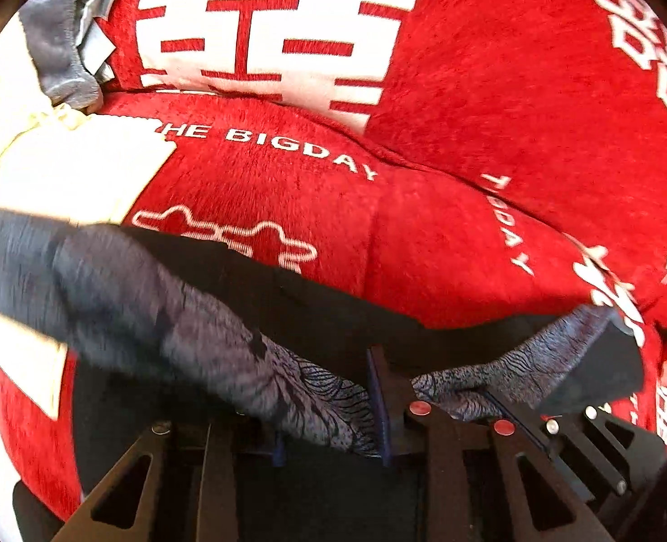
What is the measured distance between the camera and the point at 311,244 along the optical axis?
243 millimetres

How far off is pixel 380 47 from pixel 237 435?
36.6 cm

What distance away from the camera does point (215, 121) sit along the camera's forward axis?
29.6 centimetres

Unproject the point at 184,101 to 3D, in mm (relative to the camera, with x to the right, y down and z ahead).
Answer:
(-215, -249, 310)

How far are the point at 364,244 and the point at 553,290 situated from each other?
25.5cm

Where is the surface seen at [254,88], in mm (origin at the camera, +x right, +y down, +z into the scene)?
(-103, -242, 303)

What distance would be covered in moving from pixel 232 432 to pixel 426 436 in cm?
5.7

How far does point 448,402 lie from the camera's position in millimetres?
117

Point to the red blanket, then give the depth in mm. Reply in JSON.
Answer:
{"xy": [466, 110], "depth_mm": 268}

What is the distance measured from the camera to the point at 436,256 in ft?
0.876

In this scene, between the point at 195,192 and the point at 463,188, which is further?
the point at 463,188

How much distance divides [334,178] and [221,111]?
0.189 metres

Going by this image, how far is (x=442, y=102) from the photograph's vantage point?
0.897ft

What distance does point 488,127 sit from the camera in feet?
0.892

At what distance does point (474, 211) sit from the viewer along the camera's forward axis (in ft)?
1.068

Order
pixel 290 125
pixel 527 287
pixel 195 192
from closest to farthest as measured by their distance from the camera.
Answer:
pixel 195 192 → pixel 527 287 → pixel 290 125

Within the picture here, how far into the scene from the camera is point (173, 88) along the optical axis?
0.997 feet

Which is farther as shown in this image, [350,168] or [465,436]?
[350,168]
